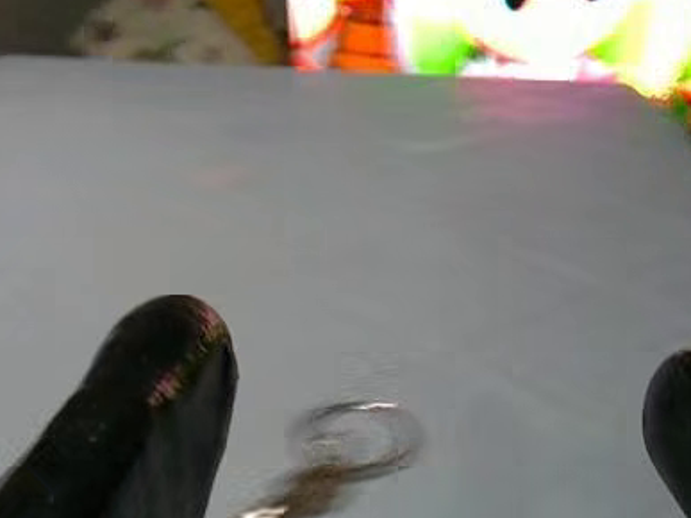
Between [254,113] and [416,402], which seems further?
[254,113]

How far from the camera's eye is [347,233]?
45.7 centimetres

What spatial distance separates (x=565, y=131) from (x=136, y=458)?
31.50 inches

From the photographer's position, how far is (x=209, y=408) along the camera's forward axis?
9.2 cm

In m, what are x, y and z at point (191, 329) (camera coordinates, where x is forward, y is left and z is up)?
(0.092, 0.019, -0.009)

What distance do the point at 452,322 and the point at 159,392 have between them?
0.29 metres

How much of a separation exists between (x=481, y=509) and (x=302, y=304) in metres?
0.16

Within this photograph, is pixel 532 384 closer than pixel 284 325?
Yes

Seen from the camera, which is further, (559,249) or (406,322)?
(559,249)

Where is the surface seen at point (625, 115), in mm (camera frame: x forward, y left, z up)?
(837, -325, 167)

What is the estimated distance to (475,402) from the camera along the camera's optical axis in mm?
296

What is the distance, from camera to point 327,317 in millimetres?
365

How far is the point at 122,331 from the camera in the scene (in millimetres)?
91

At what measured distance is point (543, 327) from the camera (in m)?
0.35

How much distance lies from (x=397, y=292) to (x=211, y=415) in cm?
29.8

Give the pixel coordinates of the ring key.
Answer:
[325, 459]

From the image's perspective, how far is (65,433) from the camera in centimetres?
6.9

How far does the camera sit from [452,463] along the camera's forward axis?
26.3cm
